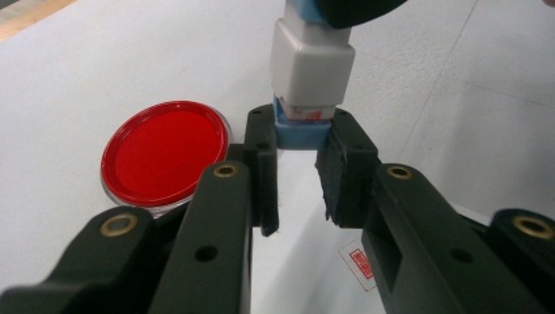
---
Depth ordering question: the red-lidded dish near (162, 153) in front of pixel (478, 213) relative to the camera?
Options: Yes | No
No
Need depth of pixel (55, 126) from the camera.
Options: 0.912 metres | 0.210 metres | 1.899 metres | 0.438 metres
0.210 metres
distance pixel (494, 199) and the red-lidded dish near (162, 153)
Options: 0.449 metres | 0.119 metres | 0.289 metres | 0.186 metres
0.186 metres
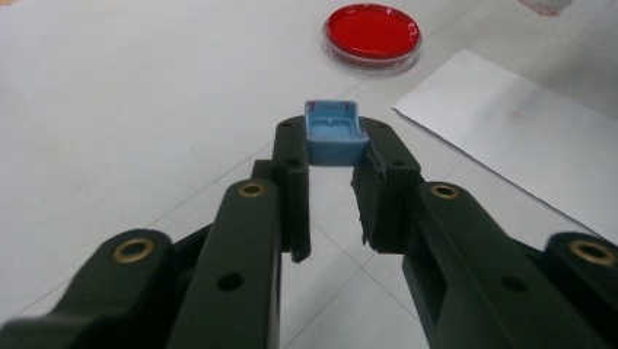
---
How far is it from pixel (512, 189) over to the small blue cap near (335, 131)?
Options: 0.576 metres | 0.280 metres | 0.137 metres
0.137 metres
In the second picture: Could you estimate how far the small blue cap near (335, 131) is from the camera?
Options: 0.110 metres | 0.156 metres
0.110 metres
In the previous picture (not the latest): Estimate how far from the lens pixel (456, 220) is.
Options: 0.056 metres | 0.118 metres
0.056 metres
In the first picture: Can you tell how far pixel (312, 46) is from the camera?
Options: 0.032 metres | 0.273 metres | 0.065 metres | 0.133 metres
0.065 metres
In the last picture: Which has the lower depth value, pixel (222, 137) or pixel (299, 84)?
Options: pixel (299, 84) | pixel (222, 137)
pixel (222, 137)
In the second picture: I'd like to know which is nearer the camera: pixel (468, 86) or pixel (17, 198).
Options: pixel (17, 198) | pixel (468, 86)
pixel (17, 198)
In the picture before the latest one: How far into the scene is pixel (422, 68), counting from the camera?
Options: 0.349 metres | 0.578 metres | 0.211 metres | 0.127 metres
0.211 metres
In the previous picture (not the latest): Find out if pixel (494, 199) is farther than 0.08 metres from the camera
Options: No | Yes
Yes
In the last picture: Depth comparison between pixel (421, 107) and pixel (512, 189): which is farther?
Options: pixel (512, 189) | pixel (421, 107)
pixel (421, 107)
